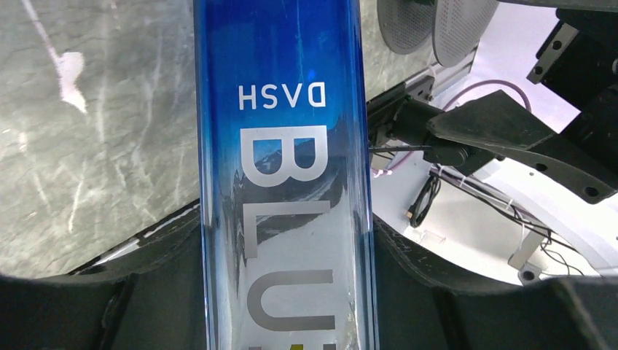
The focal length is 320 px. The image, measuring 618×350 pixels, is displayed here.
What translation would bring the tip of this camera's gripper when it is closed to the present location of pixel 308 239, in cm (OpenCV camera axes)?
(0.6, 0.3, -4.5)

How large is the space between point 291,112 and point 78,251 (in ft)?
0.656

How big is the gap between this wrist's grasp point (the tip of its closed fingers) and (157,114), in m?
0.127

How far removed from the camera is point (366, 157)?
4.29 inches

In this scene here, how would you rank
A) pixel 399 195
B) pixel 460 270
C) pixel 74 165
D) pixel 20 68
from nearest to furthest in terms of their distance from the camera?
1. pixel 460 270
2. pixel 20 68
3. pixel 74 165
4. pixel 399 195

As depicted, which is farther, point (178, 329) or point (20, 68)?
point (20, 68)

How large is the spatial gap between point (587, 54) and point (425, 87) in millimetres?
309

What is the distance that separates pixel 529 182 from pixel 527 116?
7.16 inches

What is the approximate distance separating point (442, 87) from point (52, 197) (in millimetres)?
583

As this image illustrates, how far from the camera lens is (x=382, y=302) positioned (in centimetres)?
10.4

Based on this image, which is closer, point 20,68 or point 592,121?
point 20,68

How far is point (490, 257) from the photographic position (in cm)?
90.4

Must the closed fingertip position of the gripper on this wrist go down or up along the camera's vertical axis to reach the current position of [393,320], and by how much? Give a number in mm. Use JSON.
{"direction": "down", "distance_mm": 24}

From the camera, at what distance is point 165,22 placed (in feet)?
0.612

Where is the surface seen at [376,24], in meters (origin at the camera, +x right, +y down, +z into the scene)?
(0.074, -0.166, 0.341)

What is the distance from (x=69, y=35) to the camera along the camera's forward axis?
157 mm

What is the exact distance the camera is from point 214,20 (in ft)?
0.350

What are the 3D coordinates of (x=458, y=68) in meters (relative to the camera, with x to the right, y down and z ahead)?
(0.284, -0.204, 0.590)

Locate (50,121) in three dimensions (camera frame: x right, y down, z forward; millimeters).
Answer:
(-139, -30, 168)

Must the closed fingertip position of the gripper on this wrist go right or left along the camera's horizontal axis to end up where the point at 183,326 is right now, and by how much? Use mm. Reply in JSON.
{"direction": "left", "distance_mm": 31}

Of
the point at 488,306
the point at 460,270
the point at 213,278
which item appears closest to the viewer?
the point at 488,306

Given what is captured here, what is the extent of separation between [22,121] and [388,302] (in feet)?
0.637

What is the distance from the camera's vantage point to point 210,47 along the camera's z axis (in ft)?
0.348

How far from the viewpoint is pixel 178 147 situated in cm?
23.3

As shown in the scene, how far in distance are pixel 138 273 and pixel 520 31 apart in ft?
2.254

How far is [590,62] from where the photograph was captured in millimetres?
196

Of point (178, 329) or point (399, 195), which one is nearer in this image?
point (178, 329)
